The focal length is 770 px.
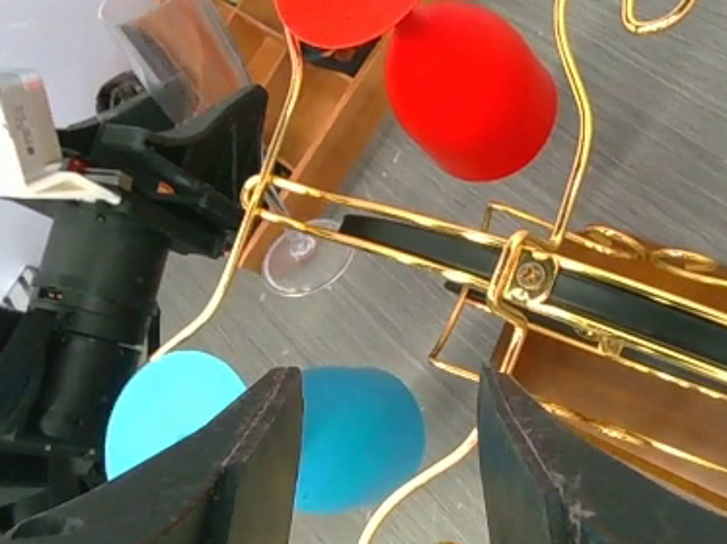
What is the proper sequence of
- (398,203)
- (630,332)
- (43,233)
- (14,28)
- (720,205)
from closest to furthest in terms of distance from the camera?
(630,332)
(720,205)
(398,203)
(14,28)
(43,233)

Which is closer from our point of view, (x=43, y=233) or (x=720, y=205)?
(x=720, y=205)

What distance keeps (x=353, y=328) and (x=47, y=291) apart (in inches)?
11.32

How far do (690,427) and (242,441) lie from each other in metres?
0.403

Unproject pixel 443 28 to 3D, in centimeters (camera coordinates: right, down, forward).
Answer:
(3.8, -11.3, 35.8)

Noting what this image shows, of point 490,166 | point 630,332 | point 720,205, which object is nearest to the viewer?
point 630,332

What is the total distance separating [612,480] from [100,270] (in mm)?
306

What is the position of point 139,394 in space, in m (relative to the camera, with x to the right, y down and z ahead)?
(-0.091, 0.050, 0.316)

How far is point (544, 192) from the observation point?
1.790ft

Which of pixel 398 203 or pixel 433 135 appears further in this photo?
pixel 398 203

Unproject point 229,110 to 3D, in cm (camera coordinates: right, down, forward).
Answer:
(-6.9, -8.4, 40.5)

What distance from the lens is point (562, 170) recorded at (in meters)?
0.542

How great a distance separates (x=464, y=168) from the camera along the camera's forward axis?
42.5 cm

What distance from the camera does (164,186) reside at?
36.9 centimetres

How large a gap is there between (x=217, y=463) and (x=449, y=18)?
307mm

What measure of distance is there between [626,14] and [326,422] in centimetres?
36.2

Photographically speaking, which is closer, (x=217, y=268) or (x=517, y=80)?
(x=517, y=80)

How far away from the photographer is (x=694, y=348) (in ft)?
0.688

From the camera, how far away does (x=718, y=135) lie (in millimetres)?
489

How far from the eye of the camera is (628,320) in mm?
215

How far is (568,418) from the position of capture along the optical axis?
0.481 meters

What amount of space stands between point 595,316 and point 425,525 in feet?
1.172

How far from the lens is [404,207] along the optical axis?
60.1 centimetres
